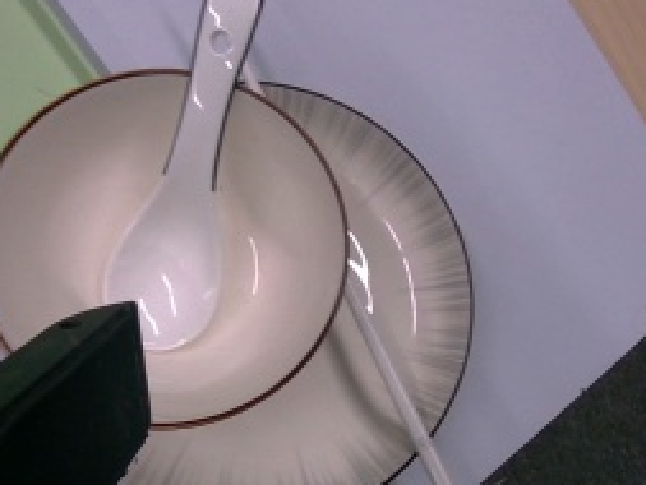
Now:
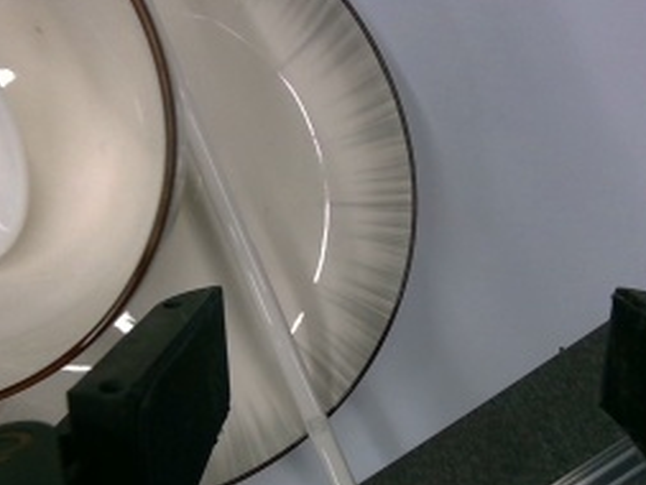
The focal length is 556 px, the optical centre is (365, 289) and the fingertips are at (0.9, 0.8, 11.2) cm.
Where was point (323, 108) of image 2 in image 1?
[399, 223]
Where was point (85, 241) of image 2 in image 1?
[252, 326]
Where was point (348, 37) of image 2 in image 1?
[414, 178]
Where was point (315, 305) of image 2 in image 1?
[405, 365]
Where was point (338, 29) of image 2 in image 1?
[406, 173]
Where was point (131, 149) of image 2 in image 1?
[283, 259]
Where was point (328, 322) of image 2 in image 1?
[415, 375]
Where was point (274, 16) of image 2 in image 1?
[361, 169]
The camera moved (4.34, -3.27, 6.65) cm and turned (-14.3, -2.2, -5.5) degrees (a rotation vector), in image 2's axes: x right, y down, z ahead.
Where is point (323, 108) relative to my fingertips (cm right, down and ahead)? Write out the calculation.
Same point in image 1: (399, 223)
Lens distortion: small
Without the rotation = (399, 223) rotated by (14.3, 2.2, 5.5) degrees = (437, 80)
Disparity in x = 437 - 323 = 114 px
Pixels from centre = 437 - 365 = 72 px
Depth = (focal length · move right - pixels from centre · move ahead) / disparity = (556 · 4.34 - 72 · 6.65) / 114 = (2413.04 - 478.8) / 114 = 1934.24 / 114 = 17.0 cm
Right of the camera = (x - centre x) · depth / focal length = (323 - 365) · 17.0 / 556 = -1.3 cm
Down from the camera = (y - centre y) · depth / focal length = (108 - 289) · 17.0 / 556 = -5.5 cm
Offset = (right, down, depth) - fingertips = (-1.3, -5.5, 17.0) - (0.9, 0.8, 11.2) = (-2.2, -6.3, 5.8) cm
Would the fingertips close on that exact spot? no
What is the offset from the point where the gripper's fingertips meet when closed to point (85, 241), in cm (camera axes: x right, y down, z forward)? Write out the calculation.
Same point in image 1: (252, 326)
Lens distortion: small
Without the rotation = (252, 326) rotated by (14.3, 2.2, 5.5) degrees = (276, 176)
Disparity in x = 276 - 85 = 191 px
Pixels from centre = 276 - 365 = -89 px
Depth = (focal length · move right - pixels from centre · move ahead) / disparity = (556 · 4.34 - (-89) · 6.65) / 191 = (2413.04 - (-591.85)) / 191 = 3004.89 / 191 = 15.7 cm
Right of the camera = (x - centre x) · depth / focal length = (85 - 365) · 15.7 / 556 = -7.9 cm
Down from the camera = (y - centre y) · depth / focal length = (241 - 289) · 15.7 / 556 = -1.4 cm
Offset = (right, down, depth) - fingertips = (-7.9, -1.4, 15.7) - (0.9, 0.8, 11.2) = (-8.8, -2.2, 4.5) cm
Would the fingertips close on that exact spot? no
